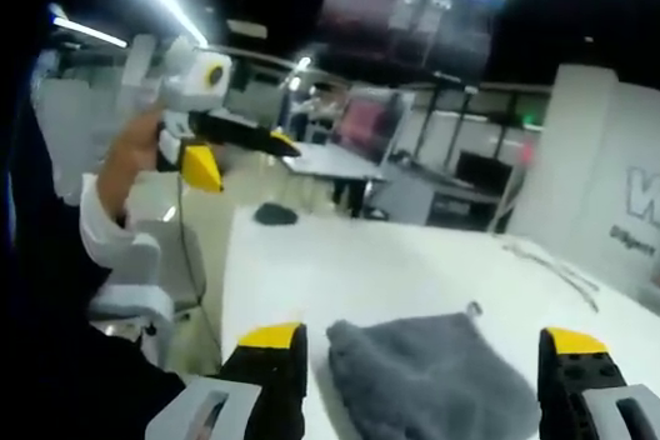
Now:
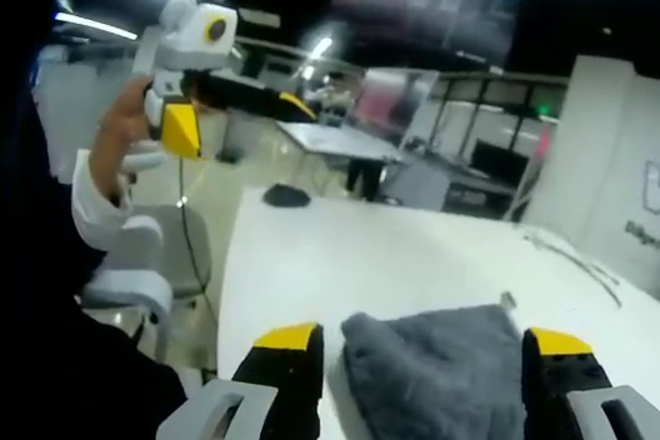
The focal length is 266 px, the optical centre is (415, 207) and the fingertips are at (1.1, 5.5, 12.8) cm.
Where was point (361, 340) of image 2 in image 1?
[343, 343]
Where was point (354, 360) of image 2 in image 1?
[337, 360]
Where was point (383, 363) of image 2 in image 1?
[361, 361]
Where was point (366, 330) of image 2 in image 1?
[348, 335]
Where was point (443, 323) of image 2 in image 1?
[414, 328]
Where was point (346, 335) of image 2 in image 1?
[331, 340]
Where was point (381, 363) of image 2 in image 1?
[360, 361]
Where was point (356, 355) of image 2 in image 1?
[339, 356]
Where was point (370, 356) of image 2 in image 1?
[351, 357]
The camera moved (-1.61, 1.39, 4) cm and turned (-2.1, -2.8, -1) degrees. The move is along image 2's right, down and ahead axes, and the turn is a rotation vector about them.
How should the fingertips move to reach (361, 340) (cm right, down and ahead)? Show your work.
Same point in image 1: (343, 343)
Lens distortion: too large to triangulate
Estimated depth ≈ 18.0 cm
Right of the camera ≈ -4.1 cm
Down from the camera ≈ 10.1 cm
From the fingertips = (right, down, depth) - fingertips = (-4.1, 10.1, 18.0) - (1.1, 5.5, 12.8) = (-5.2, 4.6, 5.2) cm
Between the fingers? no
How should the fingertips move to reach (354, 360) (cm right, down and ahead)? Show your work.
Same point in image 1: (337, 360)
Lens distortion: too large to triangulate
Estimated depth ≈ 17.1 cm
Right of the camera ≈ -4.5 cm
Down from the camera ≈ 11.5 cm
From the fingertips = (right, down, depth) - fingertips = (-4.5, 11.5, 17.1) - (1.1, 5.5, 12.8) = (-5.6, 6.0, 4.3) cm
Between the fingers? no
